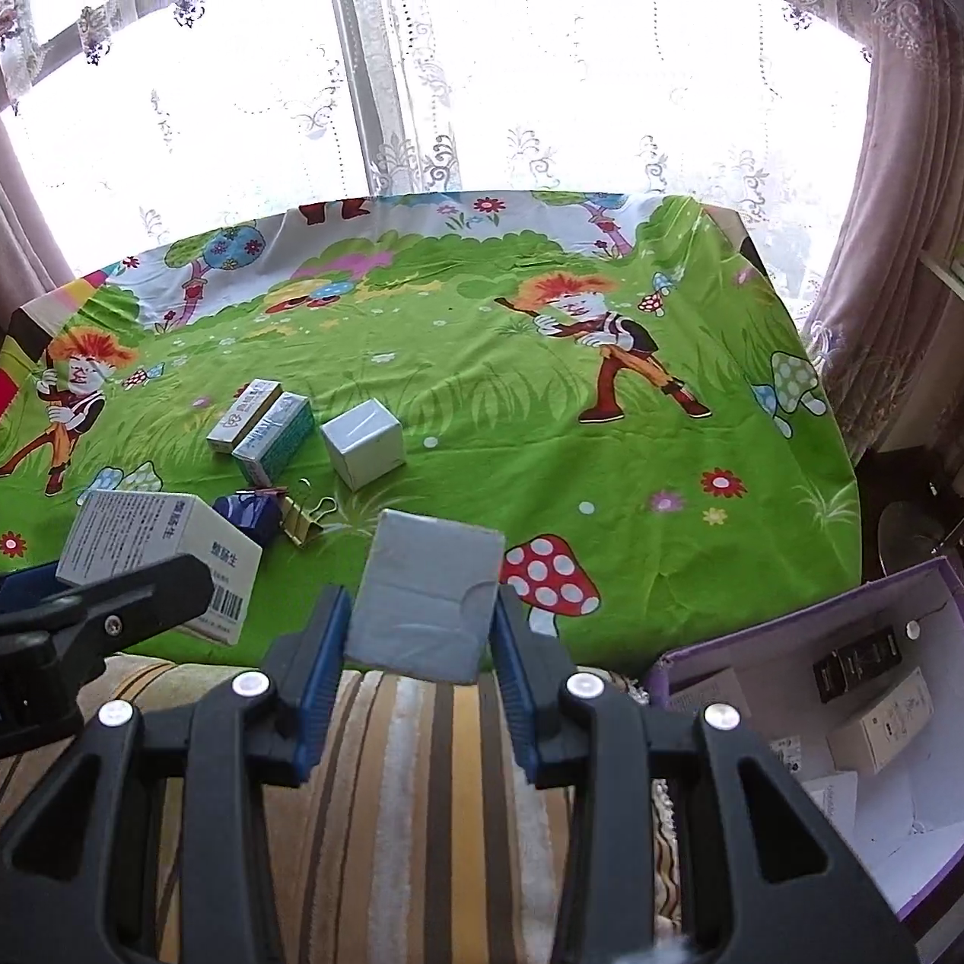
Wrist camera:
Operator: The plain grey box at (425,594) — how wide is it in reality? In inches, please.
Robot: 1.3 inches.
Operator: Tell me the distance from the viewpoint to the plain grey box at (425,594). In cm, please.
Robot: 11.2 centimeters.
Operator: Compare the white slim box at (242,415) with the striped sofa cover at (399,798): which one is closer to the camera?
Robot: The striped sofa cover.
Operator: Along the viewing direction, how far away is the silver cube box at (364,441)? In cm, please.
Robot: 29.4 centimeters.
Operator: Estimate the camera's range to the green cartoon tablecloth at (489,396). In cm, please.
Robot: 36.8 centimeters.
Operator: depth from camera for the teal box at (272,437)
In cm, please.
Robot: 32.2 centimeters.
